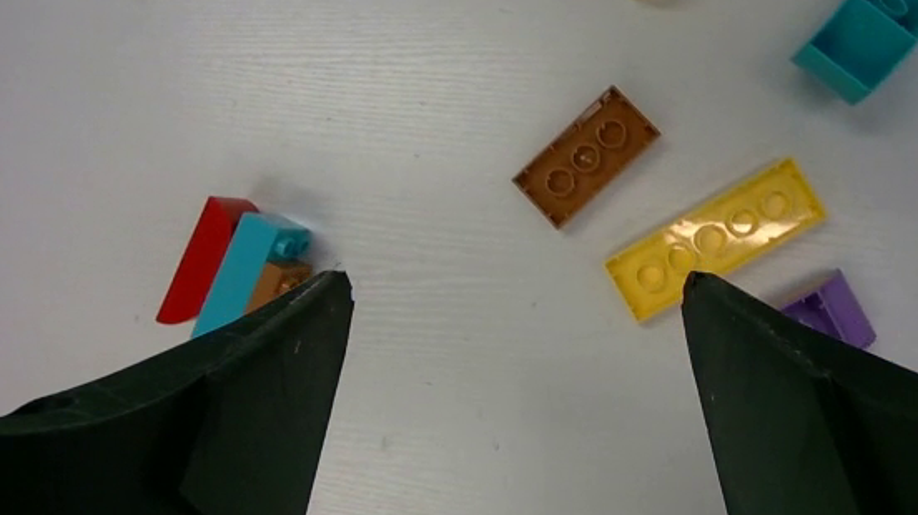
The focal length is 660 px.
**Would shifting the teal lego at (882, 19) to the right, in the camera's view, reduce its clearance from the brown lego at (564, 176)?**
no

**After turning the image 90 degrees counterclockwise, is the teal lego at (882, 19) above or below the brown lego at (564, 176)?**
above

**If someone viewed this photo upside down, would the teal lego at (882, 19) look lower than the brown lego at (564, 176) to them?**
yes

